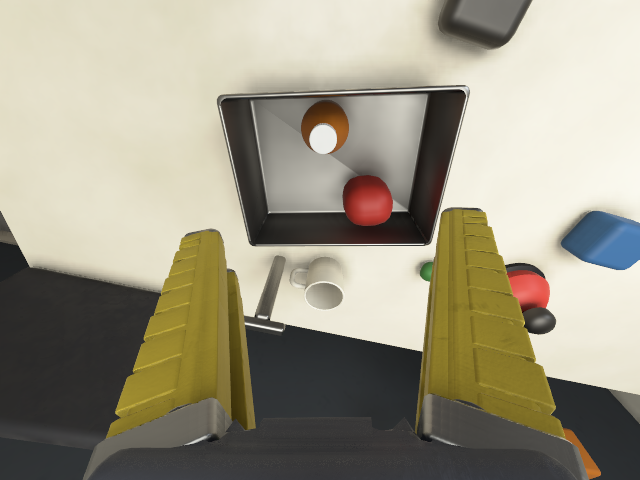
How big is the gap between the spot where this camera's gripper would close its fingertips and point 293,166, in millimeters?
332

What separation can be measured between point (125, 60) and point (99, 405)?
0.574 m

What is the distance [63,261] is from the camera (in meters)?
0.599

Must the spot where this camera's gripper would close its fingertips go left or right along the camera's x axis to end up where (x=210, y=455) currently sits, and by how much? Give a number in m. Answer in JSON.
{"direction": "left", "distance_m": 0.026}

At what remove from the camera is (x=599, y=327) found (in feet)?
2.112

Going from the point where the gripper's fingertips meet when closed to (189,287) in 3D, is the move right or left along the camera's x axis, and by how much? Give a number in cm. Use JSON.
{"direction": "left", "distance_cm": 5.7}

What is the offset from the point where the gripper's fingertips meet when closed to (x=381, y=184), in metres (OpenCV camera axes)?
(0.092, -0.093, 0.232)

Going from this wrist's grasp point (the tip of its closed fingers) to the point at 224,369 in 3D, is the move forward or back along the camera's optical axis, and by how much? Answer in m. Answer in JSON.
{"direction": "back", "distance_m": 0.074}

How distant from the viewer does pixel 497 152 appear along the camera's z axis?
41.9cm

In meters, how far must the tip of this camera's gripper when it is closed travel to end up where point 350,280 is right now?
0.461

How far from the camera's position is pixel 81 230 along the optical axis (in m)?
0.546

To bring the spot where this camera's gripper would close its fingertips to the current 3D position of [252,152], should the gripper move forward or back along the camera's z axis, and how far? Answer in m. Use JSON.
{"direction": "forward", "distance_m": 0.258}

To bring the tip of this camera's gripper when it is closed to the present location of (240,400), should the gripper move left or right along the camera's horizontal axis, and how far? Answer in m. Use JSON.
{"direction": "left", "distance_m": 0.034}

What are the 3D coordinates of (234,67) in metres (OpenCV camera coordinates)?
(-0.132, -0.267, 0.370)

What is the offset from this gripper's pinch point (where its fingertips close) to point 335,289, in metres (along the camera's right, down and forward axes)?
(0.031, 0.110, 0.410)

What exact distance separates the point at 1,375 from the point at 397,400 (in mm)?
1459

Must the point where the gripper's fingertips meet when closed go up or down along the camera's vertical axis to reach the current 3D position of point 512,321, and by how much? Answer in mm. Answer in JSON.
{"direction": "down", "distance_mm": 17}

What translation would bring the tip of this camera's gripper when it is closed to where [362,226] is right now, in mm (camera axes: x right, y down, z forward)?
(72, -30, 292)

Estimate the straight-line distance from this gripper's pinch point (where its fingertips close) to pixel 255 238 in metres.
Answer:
0.291

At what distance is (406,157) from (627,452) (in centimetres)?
233.0
